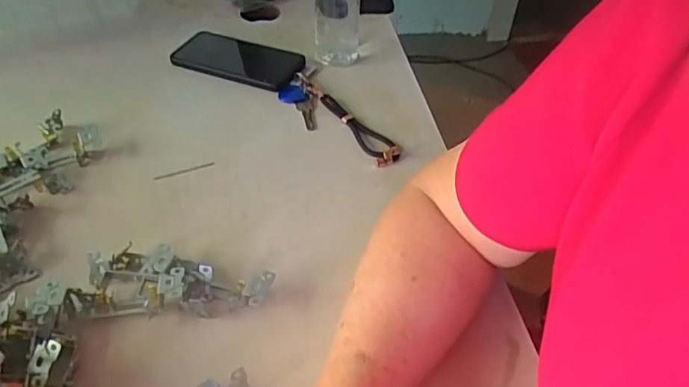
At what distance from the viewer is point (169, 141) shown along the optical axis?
569 millimetres

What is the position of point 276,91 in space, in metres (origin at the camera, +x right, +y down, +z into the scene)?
(-0.083, -0.126, 0.634)

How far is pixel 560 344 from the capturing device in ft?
0.896

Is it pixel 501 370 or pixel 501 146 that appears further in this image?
pixel 501 370

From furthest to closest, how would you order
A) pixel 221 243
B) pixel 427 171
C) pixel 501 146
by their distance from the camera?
pixel 221 243 > pixel 427 171 > pixel 501 146

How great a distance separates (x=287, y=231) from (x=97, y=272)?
0.535 feet

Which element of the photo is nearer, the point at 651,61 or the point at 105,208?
the point at 651,61

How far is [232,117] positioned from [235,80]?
7.0 cm

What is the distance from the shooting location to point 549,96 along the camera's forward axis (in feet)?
0.954

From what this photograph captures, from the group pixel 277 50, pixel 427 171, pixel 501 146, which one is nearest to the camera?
pixel 501 146

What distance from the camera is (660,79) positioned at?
0.224m

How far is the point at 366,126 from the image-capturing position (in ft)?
1.969

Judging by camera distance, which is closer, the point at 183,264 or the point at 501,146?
the point at 501,146

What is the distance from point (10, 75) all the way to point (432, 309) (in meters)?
0.611

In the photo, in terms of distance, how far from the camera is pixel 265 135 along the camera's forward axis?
1.876ft

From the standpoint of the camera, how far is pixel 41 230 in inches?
18.52

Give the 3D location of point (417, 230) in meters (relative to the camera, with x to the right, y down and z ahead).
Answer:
(0.054, 0.027, 0.383)

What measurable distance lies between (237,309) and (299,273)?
6.3 cm

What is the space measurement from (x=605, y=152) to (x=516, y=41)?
2.252m

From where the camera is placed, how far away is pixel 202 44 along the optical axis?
2.276ft

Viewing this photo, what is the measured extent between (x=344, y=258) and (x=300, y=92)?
259mm

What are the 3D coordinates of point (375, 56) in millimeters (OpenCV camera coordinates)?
(43, -190, 713)

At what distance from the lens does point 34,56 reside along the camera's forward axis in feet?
2.156
